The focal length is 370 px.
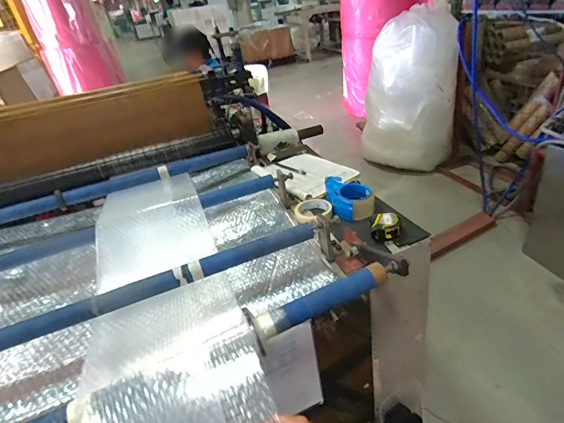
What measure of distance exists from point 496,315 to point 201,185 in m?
1.369

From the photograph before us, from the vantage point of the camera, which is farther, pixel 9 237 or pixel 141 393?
pixel 9 237

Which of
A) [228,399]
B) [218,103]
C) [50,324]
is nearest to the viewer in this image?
[228,399]

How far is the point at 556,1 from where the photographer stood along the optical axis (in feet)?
5.434

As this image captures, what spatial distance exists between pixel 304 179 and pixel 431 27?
170.2cm

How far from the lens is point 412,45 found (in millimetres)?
2201

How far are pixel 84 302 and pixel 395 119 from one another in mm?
2278

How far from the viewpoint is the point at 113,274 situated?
0.732 metres

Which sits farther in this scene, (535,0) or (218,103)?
(535,0)

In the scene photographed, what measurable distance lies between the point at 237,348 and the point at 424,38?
228.0 centimetres

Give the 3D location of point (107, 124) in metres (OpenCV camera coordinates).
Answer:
(-0.593, -0.300, 1.314)

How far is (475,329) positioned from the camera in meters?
1.537

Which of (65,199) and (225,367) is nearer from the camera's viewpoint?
(225,367)

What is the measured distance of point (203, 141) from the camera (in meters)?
1.265

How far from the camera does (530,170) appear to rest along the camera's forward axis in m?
2.416

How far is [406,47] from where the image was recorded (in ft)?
7.320

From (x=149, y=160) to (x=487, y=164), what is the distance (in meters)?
2.305

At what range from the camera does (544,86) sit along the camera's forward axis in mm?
2212

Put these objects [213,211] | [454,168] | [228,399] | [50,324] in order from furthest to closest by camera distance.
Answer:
[454,168], [213,211], [50,324], [228,399]

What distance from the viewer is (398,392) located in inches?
40.45

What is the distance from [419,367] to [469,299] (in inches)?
29.52

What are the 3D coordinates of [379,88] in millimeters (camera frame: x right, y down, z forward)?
(679, -849, 2482)

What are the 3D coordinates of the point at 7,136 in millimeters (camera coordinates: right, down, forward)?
(-846, -233, 1216)
